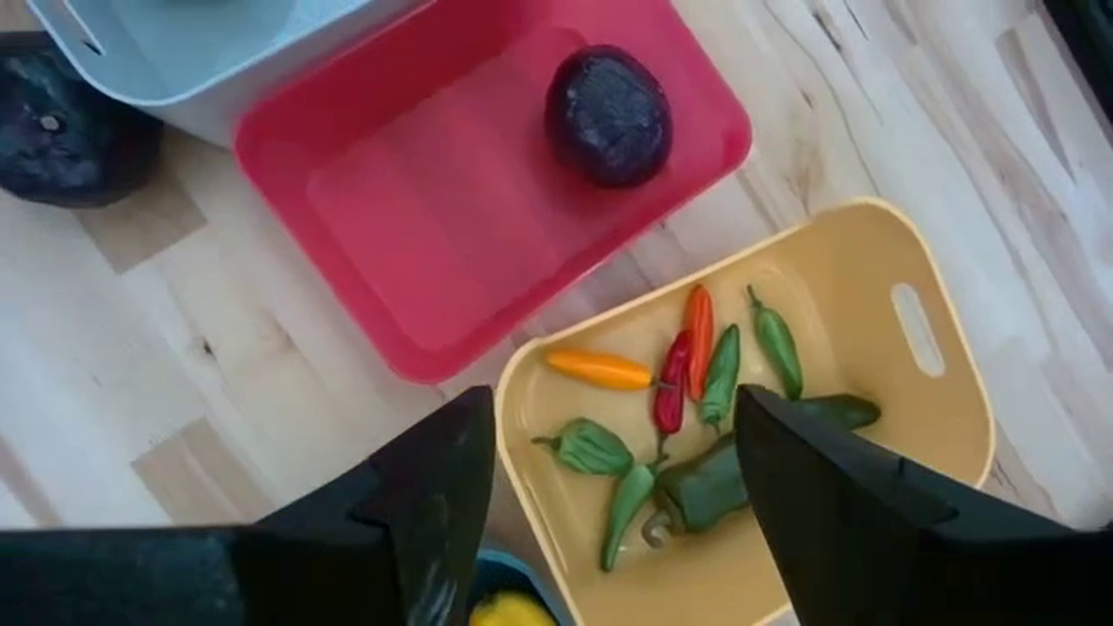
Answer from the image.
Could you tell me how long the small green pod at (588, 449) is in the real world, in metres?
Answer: I make the small green pod at (588, 449) about 0.040 metres.
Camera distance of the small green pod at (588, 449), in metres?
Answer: 0.281 metres, roughly.
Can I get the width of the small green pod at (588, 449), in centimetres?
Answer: Maybe 2.6 centimetres.
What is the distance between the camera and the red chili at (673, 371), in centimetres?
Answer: 29.4 centimetres.
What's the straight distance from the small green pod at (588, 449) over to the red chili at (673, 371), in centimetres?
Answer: Straight line: 6.0 centimetres.
